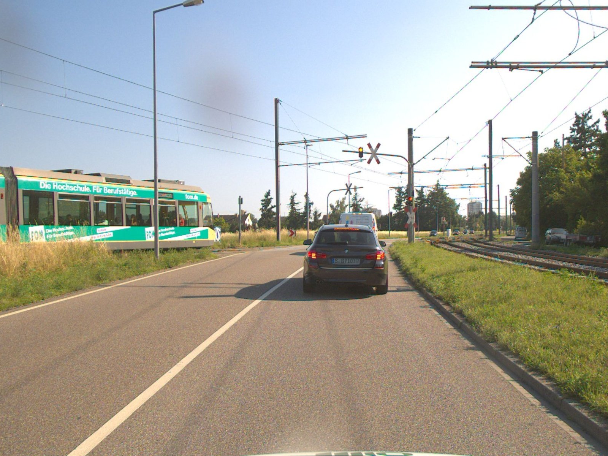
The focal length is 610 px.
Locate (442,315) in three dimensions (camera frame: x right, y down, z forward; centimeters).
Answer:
(232, 141, 1021)

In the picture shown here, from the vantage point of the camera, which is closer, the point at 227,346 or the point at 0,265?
the point at 227,346

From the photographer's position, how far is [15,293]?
11.9 m

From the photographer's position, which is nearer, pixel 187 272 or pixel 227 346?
pixel 227 346

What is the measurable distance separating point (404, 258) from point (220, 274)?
784 centimetres

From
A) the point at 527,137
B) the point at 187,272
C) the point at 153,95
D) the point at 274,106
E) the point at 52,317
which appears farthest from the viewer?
the point at 274,106

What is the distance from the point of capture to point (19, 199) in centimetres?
2277

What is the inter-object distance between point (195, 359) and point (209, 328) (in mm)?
1948

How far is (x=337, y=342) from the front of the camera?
7.91 metres

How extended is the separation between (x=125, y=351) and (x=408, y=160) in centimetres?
3472

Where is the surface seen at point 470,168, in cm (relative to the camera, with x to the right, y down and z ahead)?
(1814, -622, 6597)

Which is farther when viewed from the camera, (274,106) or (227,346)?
(274,106)

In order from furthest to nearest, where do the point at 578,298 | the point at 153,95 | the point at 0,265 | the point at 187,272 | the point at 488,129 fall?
the point at 488,129, the point at 153,95, the point at 187,272, the point at 0,265, the point at 578,298

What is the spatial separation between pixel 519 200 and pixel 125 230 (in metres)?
53.0

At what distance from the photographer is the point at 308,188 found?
188 ft

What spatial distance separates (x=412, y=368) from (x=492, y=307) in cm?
283

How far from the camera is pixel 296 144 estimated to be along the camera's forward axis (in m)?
46.5

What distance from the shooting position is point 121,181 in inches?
1096

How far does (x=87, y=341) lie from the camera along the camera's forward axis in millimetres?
8022

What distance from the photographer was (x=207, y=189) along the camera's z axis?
1316 inches

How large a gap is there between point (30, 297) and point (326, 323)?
235 inches

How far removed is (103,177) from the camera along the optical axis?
2689 cm

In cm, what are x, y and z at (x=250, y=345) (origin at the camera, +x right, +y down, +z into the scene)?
(-67, 139, 770)
